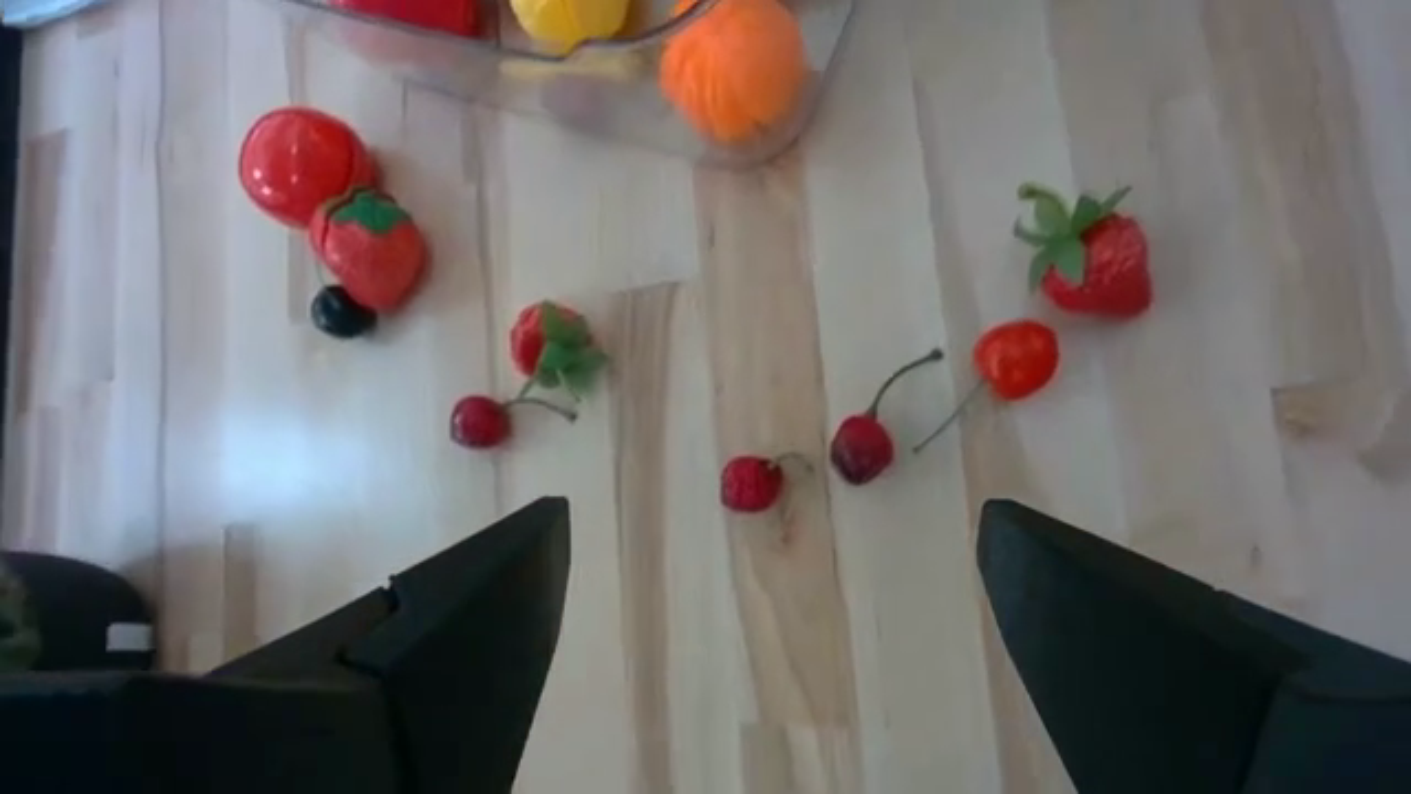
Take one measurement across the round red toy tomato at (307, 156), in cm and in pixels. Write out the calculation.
Actual span ~ 5.3 cm
Edge pixels: (247, 193), (351, 130)
Apparent span = sqrt((351 - 247)**2 + (193 - 130)**2) = 122 px
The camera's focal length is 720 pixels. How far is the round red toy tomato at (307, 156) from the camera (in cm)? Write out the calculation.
Depth = focal length * actual span / apparent span = 720 * 5.3 / 122 = 31.3 cm
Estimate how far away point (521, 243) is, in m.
0.310
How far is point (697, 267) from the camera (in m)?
0.280
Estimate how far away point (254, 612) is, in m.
0.342
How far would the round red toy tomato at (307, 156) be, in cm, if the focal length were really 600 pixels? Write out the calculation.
Depth = focal length * actual span / apparent span = 600 * 5.3 / 122 = 26.1 cm
